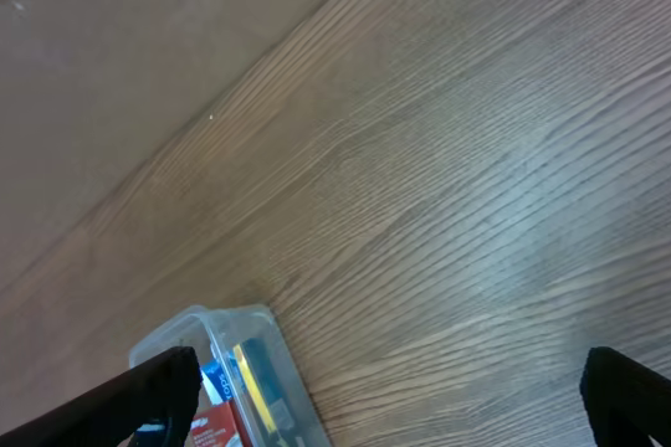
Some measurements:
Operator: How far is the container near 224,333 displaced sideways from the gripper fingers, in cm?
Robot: Left 16.0 cm.
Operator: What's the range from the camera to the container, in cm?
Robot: 39.4 cm.
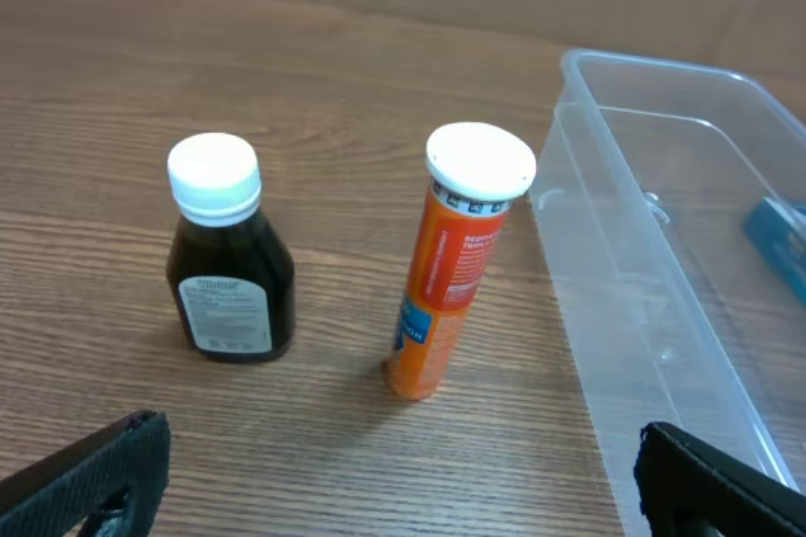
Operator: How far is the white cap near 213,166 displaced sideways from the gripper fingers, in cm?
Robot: Left 6.3 cm.
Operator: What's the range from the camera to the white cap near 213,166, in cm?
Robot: 16.5 cm.
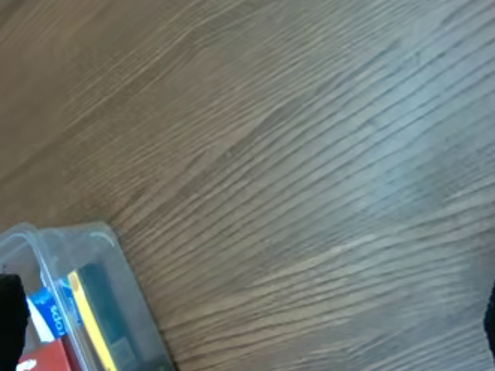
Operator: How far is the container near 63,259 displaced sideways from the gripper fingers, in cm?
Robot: Left 15.9 cm.
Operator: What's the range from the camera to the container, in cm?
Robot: 40.8 cm.
